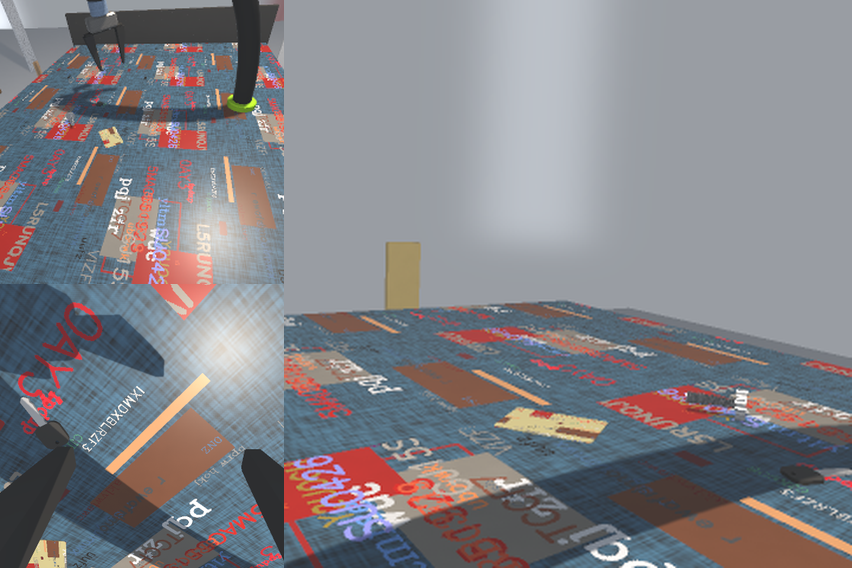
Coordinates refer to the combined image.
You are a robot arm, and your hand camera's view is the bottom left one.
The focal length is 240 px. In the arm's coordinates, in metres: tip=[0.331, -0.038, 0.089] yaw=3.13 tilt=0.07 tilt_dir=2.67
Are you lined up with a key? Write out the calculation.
Key: at (45, 428)
Spot straight below the gripper: (151, 389)
Gap right in the image ≈ -0.098 m
Gap up in the image ≈ -0.035 m
Image right, in the arm's axes = (cos(yaw), sin(yaw)) = (cos(3.13), sin(3.13)) = (-1.000, 0.012)
Image up, in the arm's axes = (-sin(yaw), cos(yaw)) = (-0.012, -1.000)
Move = gap right × image right + gap up × image up = -0.098 × (-1.000, 0.012) + (-0.035) × (-0.012, -1.000) = (0.098, 0.034) m
Goal = tip + move = (0.331, -0.038) + (0.098, 0.034) = (0.429, -0.004) m
Distance to move = √(0.098² + 0.034²) = 0.104 m
Lined up (within 0.02 m)? 0.104 ≥ 0.02, so no
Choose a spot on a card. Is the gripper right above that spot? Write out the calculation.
Card: at (48, 560)
Spot straight below the gripper: (151, 389)
Gap right in the image ≈ -0.138 m
Gap up in the image ≈ -0.237 m
Image right, in the arm's axes = (cos(yaw), sin(yaw)) = (cos(3.13), sin(3.13)) = (-1.000, 0.012)
Image up, in the arm's axes = (-sin(yaw), cos(yaw)) = (-0.012, -1.000)
Move = gap right × image right + gap up × image up = -0.138 × (-1.000, 0.012) + (-0.237) × (-0.012, -1.000) = (0.141, 0.235) m
Goal = tip + move = (0.331, -0.038) + (0.141, 0.235) = (0.472, 0.197) m
Distance to move = √(0.141² + 0.235²) = 0.274 m
Lined up (within 0.02 m)? 0.274 ≥ 0.02, so no
